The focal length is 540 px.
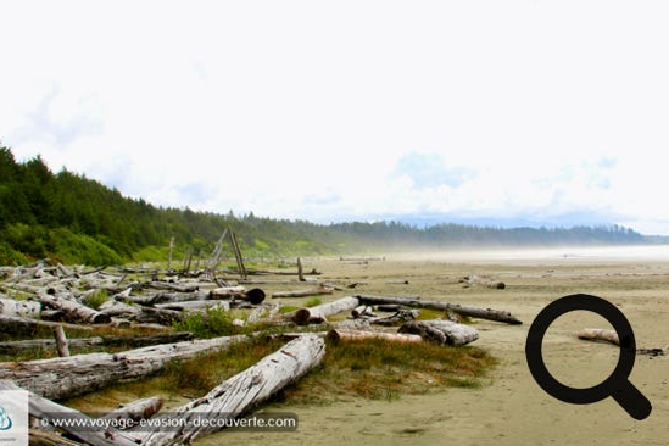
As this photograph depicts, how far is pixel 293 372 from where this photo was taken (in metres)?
7.24

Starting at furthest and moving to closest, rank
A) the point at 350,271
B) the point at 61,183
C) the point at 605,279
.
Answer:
1. the point at 61,183
2. the point at 350,271
3. the point at 605,279

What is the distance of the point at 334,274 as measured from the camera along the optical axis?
138ft

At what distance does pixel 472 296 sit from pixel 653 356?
11.5 m

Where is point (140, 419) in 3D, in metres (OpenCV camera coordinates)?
(-1.84, 1.87, 5.15)

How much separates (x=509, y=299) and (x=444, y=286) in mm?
6083

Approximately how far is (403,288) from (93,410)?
20.9 metres

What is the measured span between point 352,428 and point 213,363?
2.86 meters

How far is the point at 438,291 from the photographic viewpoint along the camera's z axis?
2388 centimetres

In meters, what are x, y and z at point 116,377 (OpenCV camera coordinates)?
(-2.70, 1.91, 6.70)

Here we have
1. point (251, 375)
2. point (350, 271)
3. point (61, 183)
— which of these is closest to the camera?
point (251, 375)

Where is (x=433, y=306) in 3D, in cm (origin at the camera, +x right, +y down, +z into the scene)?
(289, 245, 1611)

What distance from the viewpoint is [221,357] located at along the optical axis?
826 cm

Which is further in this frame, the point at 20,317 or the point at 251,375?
the point at 20,317

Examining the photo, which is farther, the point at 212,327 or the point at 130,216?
the point at 130,216

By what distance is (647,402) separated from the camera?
6.94 metres

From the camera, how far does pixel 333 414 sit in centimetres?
640

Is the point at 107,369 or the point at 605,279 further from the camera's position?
the point at 605,279

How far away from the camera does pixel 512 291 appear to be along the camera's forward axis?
2400cm

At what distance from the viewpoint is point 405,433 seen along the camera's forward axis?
18.7 ft

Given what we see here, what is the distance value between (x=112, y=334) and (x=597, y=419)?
8161 millimetres

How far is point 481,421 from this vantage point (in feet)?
20.4

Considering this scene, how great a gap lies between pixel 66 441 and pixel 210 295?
15.1 m
